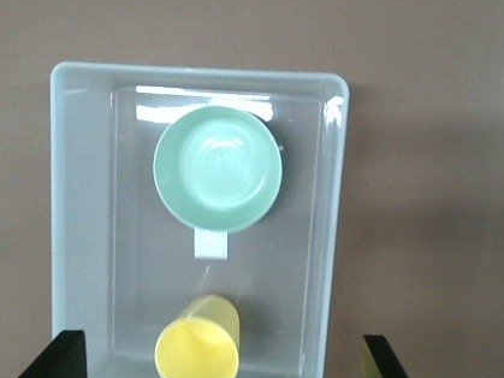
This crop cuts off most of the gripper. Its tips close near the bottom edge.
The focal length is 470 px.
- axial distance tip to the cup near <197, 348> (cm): 29
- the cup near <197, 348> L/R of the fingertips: left
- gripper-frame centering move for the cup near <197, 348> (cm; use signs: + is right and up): [-5, -13]
